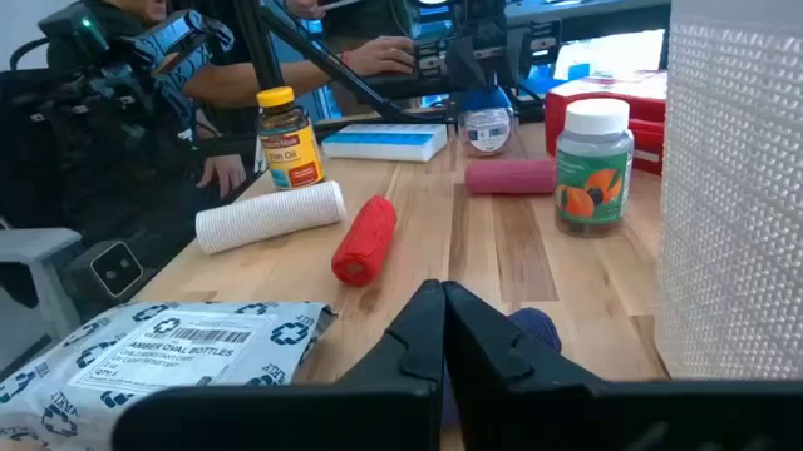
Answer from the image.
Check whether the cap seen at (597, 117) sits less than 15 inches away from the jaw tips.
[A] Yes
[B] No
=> [A] Yes
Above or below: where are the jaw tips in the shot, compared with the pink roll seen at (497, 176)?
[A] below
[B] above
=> [A] below
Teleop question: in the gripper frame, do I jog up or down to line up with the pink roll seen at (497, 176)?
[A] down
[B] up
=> [A] down
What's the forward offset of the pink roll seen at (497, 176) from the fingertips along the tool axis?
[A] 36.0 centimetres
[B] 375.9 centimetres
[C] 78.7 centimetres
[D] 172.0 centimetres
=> [A] 36.0 centimetres
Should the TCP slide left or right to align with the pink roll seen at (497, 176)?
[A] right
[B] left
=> [A] right
